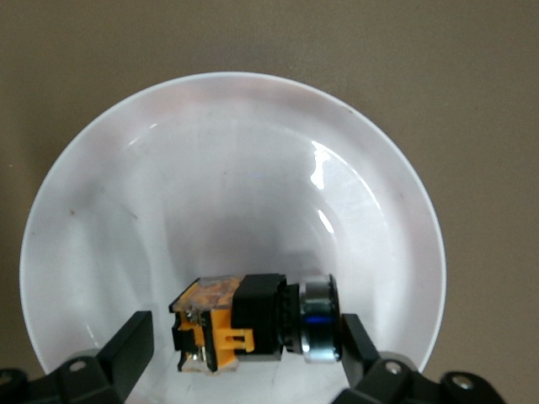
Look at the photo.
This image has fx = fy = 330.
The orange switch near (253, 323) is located 42 millimeters from the end effector's fingertips.
